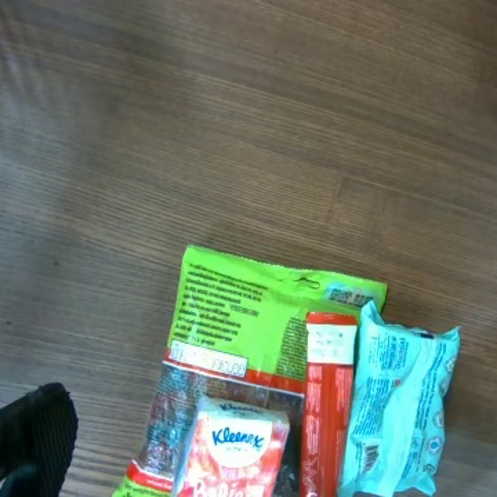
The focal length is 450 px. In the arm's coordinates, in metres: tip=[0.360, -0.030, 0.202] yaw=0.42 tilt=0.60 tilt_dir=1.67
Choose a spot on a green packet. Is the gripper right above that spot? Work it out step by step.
Green packet: at (246, 298)
Spot straight below the gripper: (233, 335)
Gap right in the image ≈ 0.008 m
Gap up in the image ≈ 0.024 m
Image right, in the arm's axes = (cos(yaw), sin(yaw)) = (cos(0.42), sin(0.42)) = (0.913, 0.408)
Image up, in the arm's axes = (-sin(yaw), cos(yaw)) = (-0.408, 0.913)
Move = gap right × image right + gap up × image up = 0.008 × (0.913, 0.408) + 0.024 × (-0.408, 0.913) = (-0.002, 0.025) m
Target = tip + move = (0.360, -0.030) + (-0.002, 0.025) = (0.358, -0.005) m
Distance to move = √((-0.002)² + 0.025²) = 0.025 m
Lined up (within 0.02 m)? 0.025 ≥ 0.02, so no
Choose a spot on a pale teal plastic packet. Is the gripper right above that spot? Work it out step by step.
Pale teal plastic packet: at (405, 356)
Spot straight below the gripper: (233, 335)
Gap right in the image ≈ 0.109 m
Gap up in the image ≈ -0.013 m
Image right, in the arm's axes = (cos(yaw), sin(yaw)) = (cos(0.42), sin(0.42)) = (0.913, 0.408)
Image up, in the arm's axes = (-sin(yaw), cos(yaw)) = (-0.408, 0.913)
Move = gap right × image right + gap up × image up = 0.109 × (0.913, 0.408) + (-0.013) × (-0.408, 0.913) = (0.105, 0.033) m
Target = tip + move = (0.360, -0.030) + (0.105, 0.033) = (0.465, 0.003) m
Distance to move = √(0.105² + 0.033²) = 0.110 m
Lined up (within 0.02 m)? 0.110 ≥ 0.02, so no
